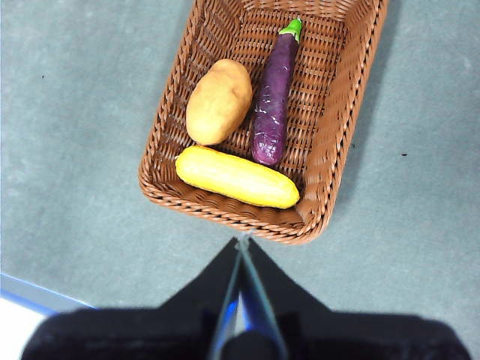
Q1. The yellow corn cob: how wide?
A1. Close to 0.041 m.

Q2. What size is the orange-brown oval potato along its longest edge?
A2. Roughly 0.091 m at its longest.

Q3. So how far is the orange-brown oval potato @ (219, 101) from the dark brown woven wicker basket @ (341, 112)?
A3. Best guess: 0.118 m.

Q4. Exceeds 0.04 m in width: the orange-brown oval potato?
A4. yes

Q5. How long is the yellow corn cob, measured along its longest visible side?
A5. It's about 0.131 m long.

